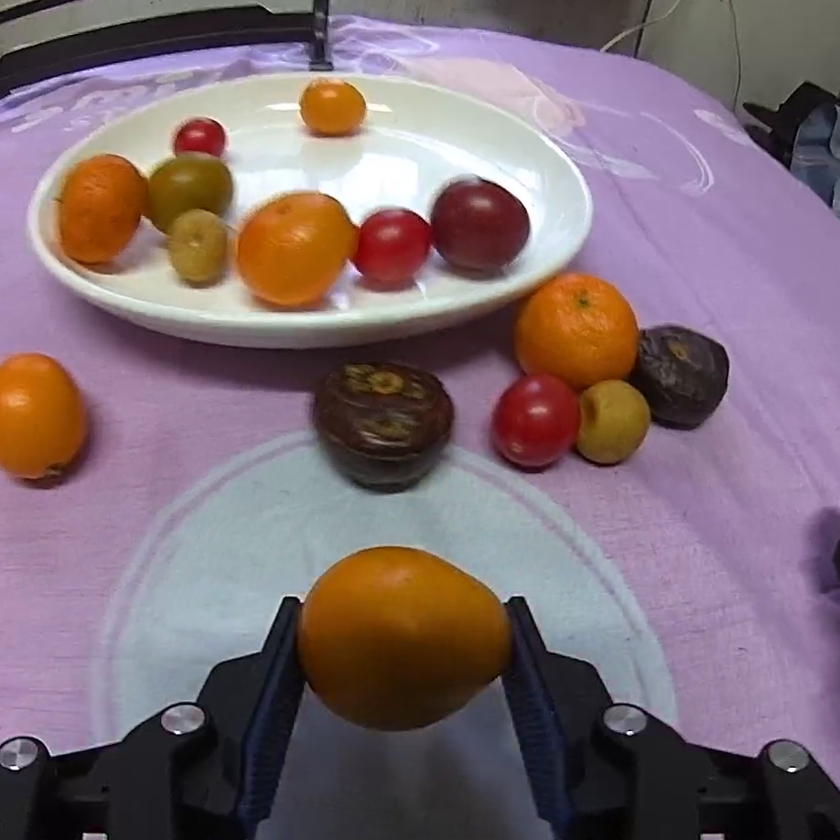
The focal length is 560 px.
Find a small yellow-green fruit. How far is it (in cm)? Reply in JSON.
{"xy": [612, 423], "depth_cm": 16.6}
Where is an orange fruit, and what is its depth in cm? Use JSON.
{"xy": [403, 638], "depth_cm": 9.6}
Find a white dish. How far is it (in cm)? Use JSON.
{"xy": [530, 148], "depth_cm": 25.9}
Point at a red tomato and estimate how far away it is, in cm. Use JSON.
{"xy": [536, 420], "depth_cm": 16.2}
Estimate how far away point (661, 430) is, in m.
0.195
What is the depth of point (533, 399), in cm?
16.3
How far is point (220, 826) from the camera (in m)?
0.063
